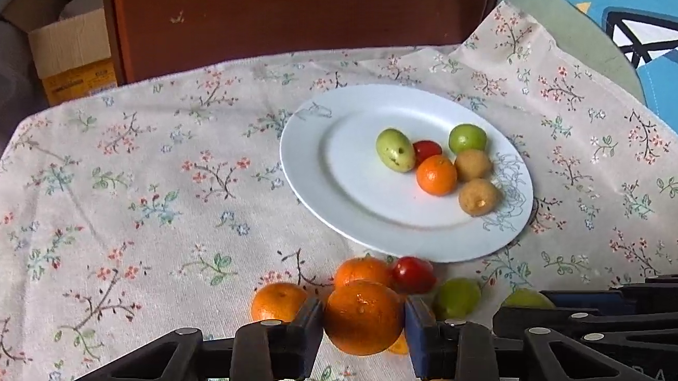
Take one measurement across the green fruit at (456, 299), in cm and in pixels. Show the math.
Real size ≈ 2.8 cm
Endpoints: (433, 299), (481, 299)
Size in pixels = 481 − 433 = 48 px
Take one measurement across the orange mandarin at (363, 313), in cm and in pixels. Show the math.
Real size ≈ 3.0 cm
Endpoints: (361, 356), (366, 280)
Size in pixels = √((366 − 361)² + (356 − 280)²) = 76 px
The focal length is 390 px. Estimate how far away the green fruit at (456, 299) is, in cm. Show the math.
Distance = focal length × real size / size in pixels = 390 × 2.8 / 48 = 22.8 cm
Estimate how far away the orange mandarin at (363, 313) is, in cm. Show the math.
Distance = focal length × real size / size in pixels = 390 × 3.0 / 76 = 15.4 cm
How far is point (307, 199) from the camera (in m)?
0.25
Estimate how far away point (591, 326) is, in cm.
12.2
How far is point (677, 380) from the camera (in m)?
0.07
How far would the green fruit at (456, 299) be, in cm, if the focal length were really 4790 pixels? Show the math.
Distance = focal length × real size / size in pixels = 4790 × 2.8 / 48 = 279.4 cm
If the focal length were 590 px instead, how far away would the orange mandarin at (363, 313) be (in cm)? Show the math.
Distance = focal length × real size / size in pixels = 590 × 3.0 / 76 = 23.3 cm
